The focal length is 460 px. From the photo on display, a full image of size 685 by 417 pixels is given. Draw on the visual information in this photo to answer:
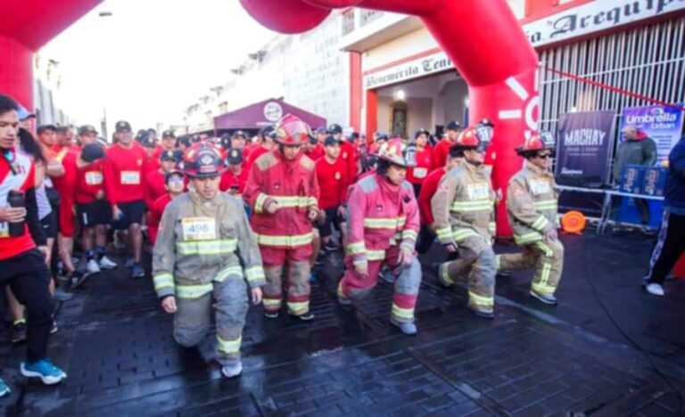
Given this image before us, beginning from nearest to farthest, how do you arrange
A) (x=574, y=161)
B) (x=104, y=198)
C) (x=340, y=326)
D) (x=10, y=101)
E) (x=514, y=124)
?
1. (x=10, y=101)
2. (x=340, y=326)
3. (x=104, y=198)
4. (x=514, y=124)
5. (x=574, y=161)

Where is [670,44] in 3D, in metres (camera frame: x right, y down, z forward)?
(5.68, -2.85, 7.91)

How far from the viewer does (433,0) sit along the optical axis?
590cm

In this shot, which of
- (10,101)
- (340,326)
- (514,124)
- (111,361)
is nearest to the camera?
(10,101)

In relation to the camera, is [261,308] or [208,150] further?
[261,308]

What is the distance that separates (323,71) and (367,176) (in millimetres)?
18653

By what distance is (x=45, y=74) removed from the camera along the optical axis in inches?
890

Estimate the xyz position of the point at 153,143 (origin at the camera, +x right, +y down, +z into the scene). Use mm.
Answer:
(-3311, -1135, 8008)

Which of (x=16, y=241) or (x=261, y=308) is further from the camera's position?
(x=261, y=308)

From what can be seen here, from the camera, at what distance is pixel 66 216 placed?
5184 millimetres

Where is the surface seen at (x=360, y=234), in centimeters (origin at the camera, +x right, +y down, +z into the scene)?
(16, 22, 388)

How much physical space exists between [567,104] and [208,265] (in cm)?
912

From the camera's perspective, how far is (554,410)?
107 inches

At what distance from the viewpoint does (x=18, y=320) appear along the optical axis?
3818 mm

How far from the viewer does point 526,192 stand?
4586 mm

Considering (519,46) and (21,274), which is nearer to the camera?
(21,274)

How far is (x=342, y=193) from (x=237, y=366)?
3370mm

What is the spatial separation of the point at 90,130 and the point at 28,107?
2493 mm

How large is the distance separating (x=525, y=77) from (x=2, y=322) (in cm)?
692

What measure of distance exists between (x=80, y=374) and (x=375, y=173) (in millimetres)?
2826

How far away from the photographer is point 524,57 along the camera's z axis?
6.58 m

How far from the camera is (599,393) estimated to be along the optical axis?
2898 millimetres

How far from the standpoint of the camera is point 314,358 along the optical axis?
11.2ft
